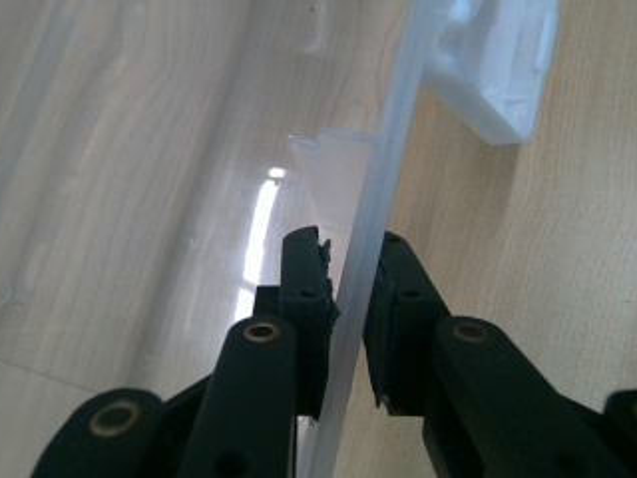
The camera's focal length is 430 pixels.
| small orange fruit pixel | not in this picture |
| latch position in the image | (496,68) |
